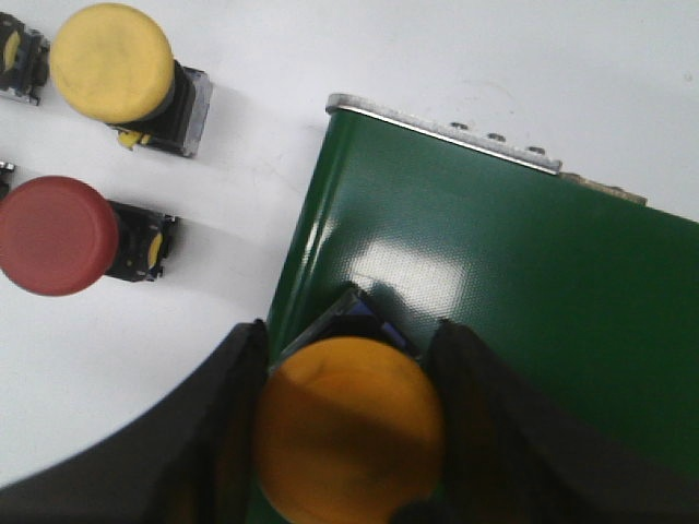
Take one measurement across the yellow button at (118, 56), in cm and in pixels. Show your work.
Real size ≈ 3.7 cm
Edge pixels: (71, 105), (153, 22)
Size in the image = √((153 - 71)² + (105 - 22)²) = 117 px
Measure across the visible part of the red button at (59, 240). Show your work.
Real size ≈ 3.7 cm
Edge pixels: (59, 177), (59, 295)
Size in the image = 295 - 177 = 118 px
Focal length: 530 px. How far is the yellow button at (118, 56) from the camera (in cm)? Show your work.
Distance = focal length × real size / size in the image = 530 × 3.7 / 117 = 16.8 cm
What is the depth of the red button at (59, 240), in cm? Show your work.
Distance = focal length × real size / size in the image = 530 × 3.7 / 118 = 16.6 cm
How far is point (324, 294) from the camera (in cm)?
18.0
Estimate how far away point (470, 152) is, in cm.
18.1
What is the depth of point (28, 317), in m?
0.24
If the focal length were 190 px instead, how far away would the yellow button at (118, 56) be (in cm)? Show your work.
Distance = focal length × real size / size in the image = 190 × 3.7 / 117 = 6.0 cm
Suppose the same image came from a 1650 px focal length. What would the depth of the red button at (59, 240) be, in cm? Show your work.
Distance = focal length × real size / size in the image = 1650 × 3.7 / 118 = 51.7 cm
